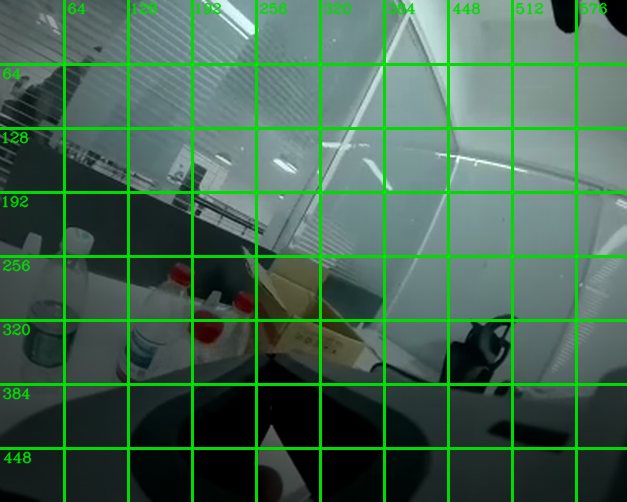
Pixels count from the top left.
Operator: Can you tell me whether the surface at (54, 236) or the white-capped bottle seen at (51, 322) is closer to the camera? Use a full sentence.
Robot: Of the surface at (54, 236) and the white-capped bottle seen at (51, 322), the shallower in depth is the white-capped bottle seen at (51, 322).
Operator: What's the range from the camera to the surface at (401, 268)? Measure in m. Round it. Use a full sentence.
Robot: In this image, the depth of the surface at (401, 268) is roughly 1.83 m.
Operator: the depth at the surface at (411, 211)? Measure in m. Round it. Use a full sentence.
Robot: The photo places the surface at (411, 211) at a depth of 1.63 m.
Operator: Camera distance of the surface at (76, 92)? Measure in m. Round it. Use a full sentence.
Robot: From the lens, the surface at (76, 92) is about 0.34 m away.
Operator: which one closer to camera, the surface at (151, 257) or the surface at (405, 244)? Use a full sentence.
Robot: Between the surface at (151, 257) and the surface at (405, 244), the one that comes first in depth is the surface at (151, 257).
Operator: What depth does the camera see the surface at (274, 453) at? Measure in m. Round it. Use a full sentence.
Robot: In this image, the depth of the surface at (274, 453) is roughly 0.38 m.
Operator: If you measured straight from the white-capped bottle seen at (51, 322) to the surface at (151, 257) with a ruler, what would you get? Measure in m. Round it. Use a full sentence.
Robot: The estimated distance from the surface at (151, 257) to the white-capped bottle seen at (51, 322) is 0.44 m.
